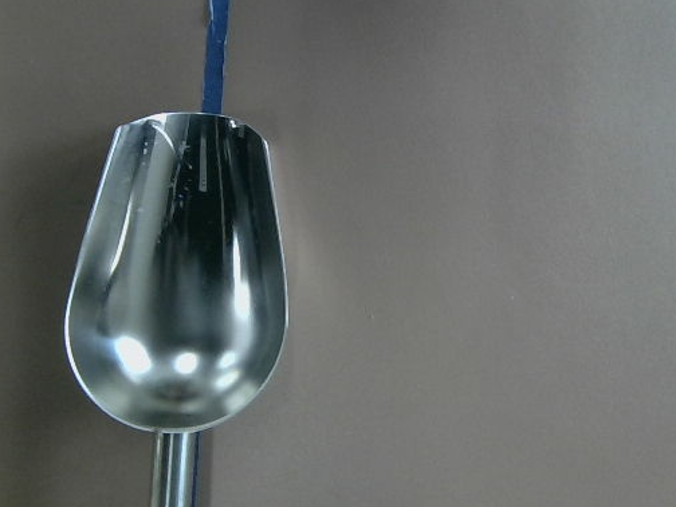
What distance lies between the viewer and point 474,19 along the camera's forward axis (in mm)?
308

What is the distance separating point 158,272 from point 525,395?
20.0 cm

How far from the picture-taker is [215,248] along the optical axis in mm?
296

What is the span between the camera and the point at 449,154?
0.316 metres

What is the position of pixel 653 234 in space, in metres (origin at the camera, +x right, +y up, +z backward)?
(0.167, 0.010, -0.323)

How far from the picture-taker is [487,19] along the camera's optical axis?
1.010 feet

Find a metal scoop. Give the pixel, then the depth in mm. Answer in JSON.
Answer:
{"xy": [180, 299], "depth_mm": 292}

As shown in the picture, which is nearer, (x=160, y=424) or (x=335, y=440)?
(x=160, y=424)

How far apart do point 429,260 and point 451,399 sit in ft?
0.247

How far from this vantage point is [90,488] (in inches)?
13.23

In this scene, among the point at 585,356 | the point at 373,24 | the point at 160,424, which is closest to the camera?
the point at 160,424

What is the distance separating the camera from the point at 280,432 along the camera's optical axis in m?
0.334

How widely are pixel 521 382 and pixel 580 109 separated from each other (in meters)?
0.147

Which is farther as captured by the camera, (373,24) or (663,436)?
(663,436)

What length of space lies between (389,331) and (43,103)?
210 millimetres

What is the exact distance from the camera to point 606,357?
33.1cm

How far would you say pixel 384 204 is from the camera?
1.048ft

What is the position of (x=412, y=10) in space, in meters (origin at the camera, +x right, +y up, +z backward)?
(0.037, 0.123, -0.307)
